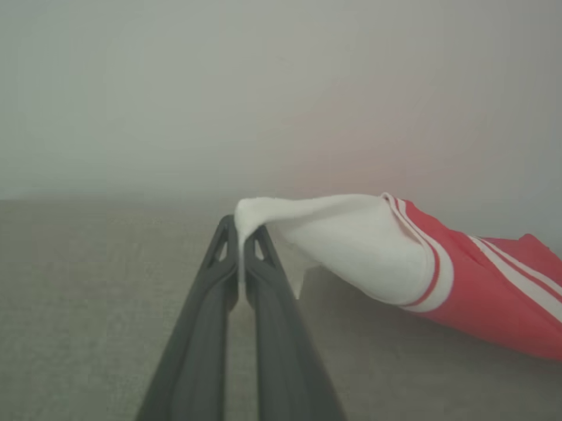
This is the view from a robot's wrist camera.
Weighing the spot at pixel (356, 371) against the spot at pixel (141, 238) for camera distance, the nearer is the spot at pixel (356, 371).
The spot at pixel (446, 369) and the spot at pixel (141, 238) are 28 cm apart.
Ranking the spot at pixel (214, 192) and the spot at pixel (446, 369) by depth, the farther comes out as the spot at pixel (214, 192).
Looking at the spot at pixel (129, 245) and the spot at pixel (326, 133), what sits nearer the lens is the spot at pixel (129, 245).
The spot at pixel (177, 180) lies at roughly 45 cm from the camera.
